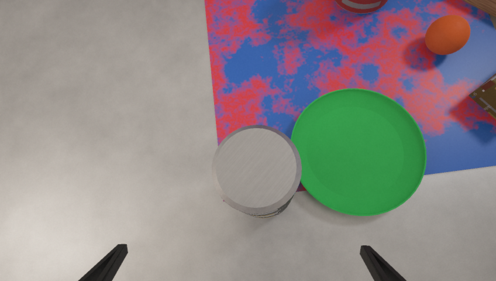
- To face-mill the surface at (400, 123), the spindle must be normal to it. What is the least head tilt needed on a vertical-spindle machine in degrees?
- 25°
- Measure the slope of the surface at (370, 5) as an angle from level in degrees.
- 90°
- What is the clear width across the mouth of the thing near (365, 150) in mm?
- 139 mm
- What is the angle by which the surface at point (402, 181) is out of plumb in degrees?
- 68°
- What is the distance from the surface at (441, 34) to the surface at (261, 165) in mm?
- 265 mm
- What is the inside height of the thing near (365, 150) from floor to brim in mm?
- 10 mm
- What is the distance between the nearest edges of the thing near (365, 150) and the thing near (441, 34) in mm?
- 78 mm
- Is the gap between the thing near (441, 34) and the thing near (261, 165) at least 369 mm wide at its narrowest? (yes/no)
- no
